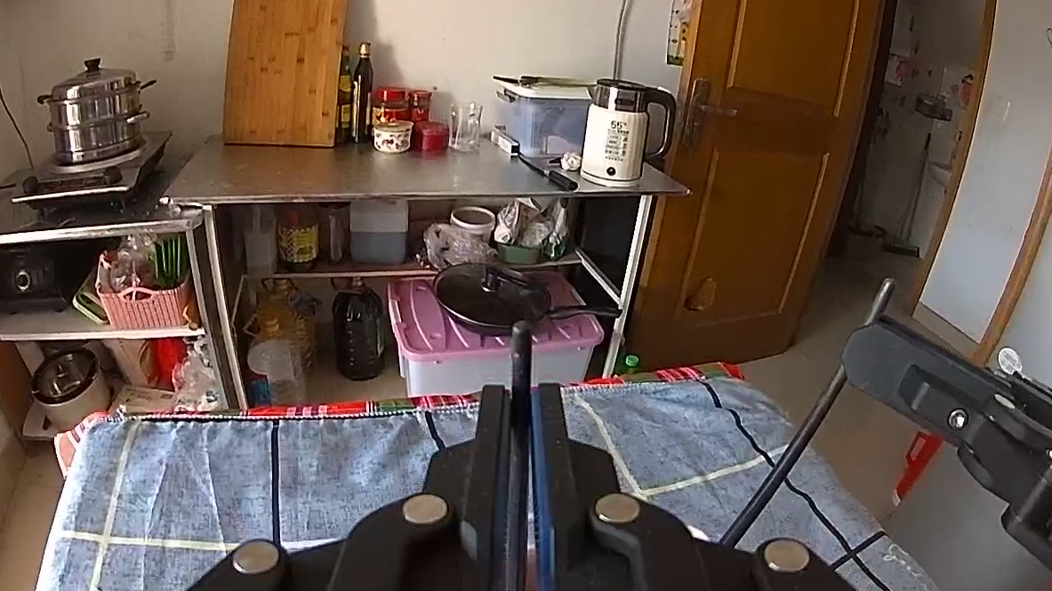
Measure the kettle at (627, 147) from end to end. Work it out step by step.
Real size ≈ 23.5 cm
Edge pixels: (623, 184), (635, 83)
Size in pixels = √((635 − 623)² + (184 − 83)²) = 102 px
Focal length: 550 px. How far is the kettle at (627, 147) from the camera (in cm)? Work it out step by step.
Depth = focal length × real size ÷ size in pixels = 550 × 23.5 ÷ 102 = 126.7 cm
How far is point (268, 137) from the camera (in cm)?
127.9
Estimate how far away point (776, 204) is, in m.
1.58
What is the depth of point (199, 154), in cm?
116.1
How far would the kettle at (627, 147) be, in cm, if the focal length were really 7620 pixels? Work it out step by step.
Depth = focal length × real size ÷ size in pixels = 7620 × 23.5 ÷ 102 = 1755.6 cm
